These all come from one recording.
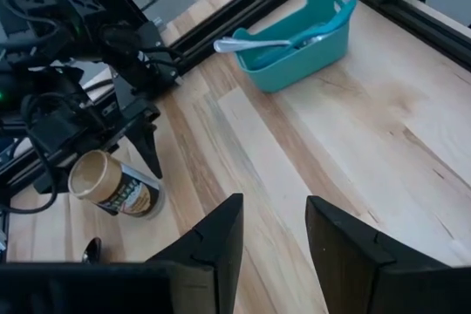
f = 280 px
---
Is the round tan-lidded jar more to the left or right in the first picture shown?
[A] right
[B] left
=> B
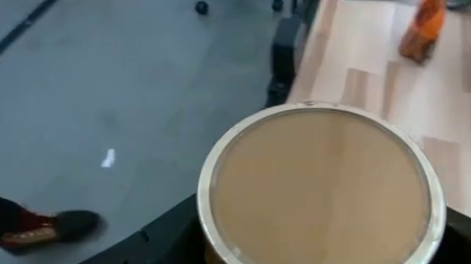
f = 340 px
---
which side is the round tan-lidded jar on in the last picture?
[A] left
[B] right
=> B
